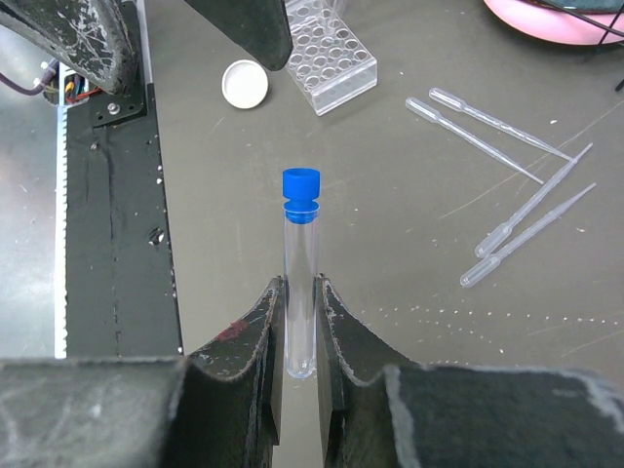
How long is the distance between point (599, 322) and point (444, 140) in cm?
20.8

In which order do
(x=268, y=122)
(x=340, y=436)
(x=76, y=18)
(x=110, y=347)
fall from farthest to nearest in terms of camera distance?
1. (x=268, y=122)
2. (x=110, y=347)
3. (x=76, y=18)
4. (x=340, y=436)

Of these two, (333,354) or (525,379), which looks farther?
(333,354)

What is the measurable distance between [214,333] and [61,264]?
19.0 centimetres

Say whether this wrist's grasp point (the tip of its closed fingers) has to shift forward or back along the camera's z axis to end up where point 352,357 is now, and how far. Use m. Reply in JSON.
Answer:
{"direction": "back", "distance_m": 0.071}

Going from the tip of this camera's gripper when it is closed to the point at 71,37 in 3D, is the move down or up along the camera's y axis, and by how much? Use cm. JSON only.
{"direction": "up", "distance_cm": 6.8}

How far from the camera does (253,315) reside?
105mm

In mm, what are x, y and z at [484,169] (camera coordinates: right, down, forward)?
(165, -65, 365)

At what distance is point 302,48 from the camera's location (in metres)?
0.410

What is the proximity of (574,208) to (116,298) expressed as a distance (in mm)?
440

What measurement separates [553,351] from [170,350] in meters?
0.330

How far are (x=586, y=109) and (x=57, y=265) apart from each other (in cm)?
56.0

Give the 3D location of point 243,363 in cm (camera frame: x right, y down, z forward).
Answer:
(-1.3, 2.4, 7.4)

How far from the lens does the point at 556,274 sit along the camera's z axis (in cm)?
32.3

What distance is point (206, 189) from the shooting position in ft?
1.340

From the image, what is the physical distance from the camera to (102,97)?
0.464m

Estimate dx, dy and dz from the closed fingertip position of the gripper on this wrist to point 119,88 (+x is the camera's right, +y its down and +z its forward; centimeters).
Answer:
(-4.5, -5.8, -5.3)

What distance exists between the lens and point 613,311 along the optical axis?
0.306 metres

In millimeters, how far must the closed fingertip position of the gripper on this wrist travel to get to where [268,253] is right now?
227

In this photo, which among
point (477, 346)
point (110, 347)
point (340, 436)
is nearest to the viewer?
point (340, 436)

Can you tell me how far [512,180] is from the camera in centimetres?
35.6

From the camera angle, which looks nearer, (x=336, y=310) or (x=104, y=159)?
(x=336, y=310)

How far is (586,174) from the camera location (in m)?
0.347

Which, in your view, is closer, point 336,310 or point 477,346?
point 336,310

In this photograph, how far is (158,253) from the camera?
389 mm

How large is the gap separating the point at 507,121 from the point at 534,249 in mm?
134

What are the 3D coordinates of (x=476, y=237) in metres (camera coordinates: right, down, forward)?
(0.149, 0.000, 0.344)
